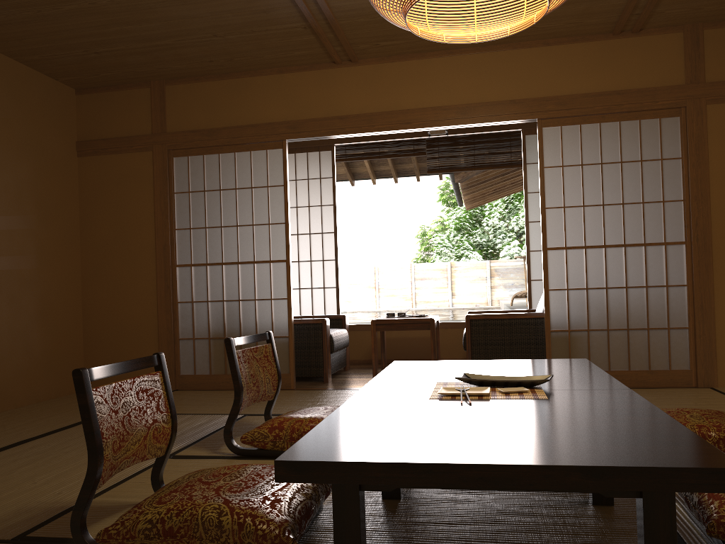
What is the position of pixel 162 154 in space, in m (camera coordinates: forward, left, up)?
(5.06, 1.61, 1.05)

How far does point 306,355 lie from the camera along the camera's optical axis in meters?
5.20

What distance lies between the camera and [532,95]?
14.9 ft

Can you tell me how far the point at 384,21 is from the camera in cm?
411

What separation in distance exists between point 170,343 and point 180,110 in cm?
187

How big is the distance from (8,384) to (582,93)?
4.53 metres

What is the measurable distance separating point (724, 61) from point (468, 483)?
4.17 metres

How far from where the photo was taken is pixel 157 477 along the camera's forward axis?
2237 mm

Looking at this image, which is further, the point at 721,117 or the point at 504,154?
the point at 504,154

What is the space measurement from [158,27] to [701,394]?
4.23m

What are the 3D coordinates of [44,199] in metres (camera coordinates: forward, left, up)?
(4.81, 2.43, 0.65)

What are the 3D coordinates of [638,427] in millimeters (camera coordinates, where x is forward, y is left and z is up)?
(1648, -724, -375)

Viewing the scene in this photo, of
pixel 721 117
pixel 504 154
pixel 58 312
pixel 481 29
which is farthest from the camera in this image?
pixel 504 154

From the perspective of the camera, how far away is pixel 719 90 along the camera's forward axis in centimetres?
428

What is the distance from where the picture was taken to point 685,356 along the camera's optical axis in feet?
23.4

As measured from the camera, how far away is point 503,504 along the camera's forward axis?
83.9 inches

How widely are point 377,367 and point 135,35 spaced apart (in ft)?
10.1

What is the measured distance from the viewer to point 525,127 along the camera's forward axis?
6.15m

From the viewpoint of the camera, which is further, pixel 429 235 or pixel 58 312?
pixel 429 235

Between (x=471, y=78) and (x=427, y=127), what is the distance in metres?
0.46

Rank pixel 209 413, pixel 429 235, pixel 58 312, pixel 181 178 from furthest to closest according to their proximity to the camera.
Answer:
pixel 429 235
pixel 181 178
pixel 58 312
pixel 209 413

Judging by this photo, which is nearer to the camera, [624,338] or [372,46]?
[372,46]

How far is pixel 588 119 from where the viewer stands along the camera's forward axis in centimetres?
448
